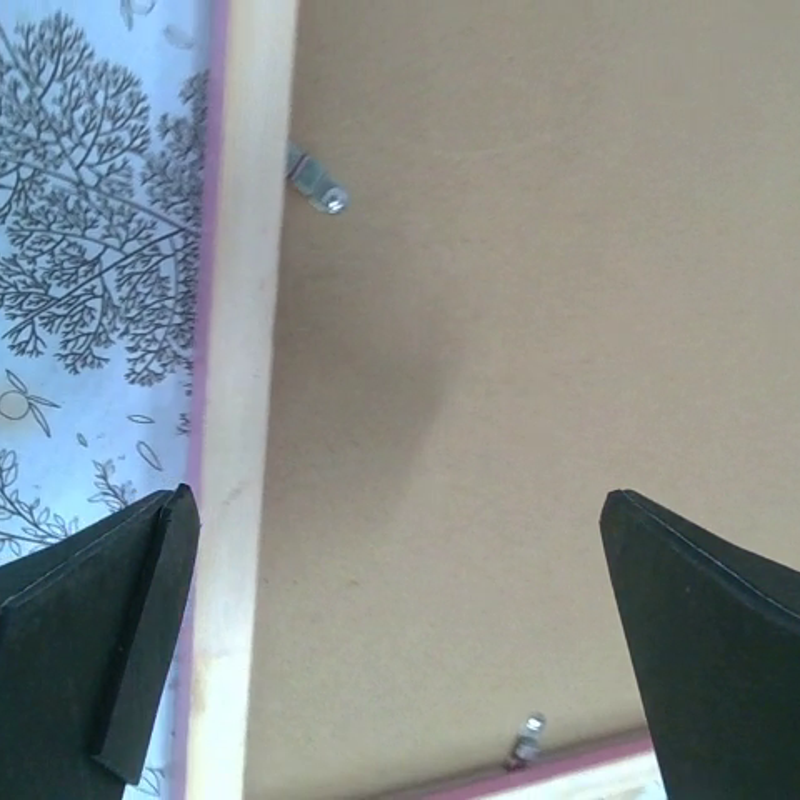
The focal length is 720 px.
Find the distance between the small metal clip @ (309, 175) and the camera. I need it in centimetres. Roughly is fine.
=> 18
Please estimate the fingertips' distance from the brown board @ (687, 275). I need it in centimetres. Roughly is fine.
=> 15
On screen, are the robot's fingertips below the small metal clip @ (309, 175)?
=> yes
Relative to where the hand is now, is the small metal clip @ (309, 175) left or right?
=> left
